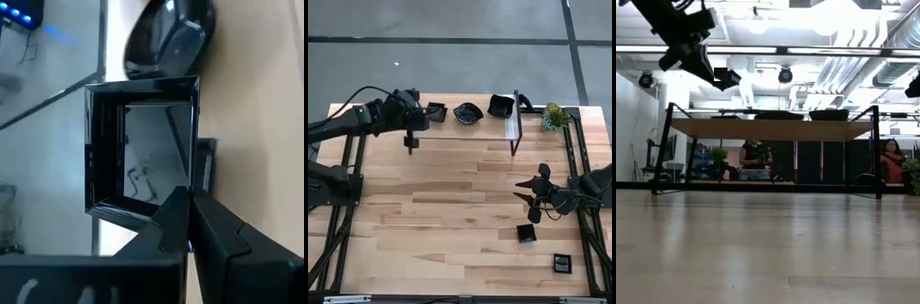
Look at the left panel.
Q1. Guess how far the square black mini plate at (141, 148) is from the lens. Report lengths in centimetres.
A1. 13.1 centimetres

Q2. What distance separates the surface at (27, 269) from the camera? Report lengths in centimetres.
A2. 3.5 centimetres

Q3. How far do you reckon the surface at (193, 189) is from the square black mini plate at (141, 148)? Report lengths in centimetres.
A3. 3.9 centimetres

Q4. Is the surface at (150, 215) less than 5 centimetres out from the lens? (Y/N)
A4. N

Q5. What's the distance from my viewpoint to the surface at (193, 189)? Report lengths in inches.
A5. 4.0 inches

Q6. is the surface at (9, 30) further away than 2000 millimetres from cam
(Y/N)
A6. Y

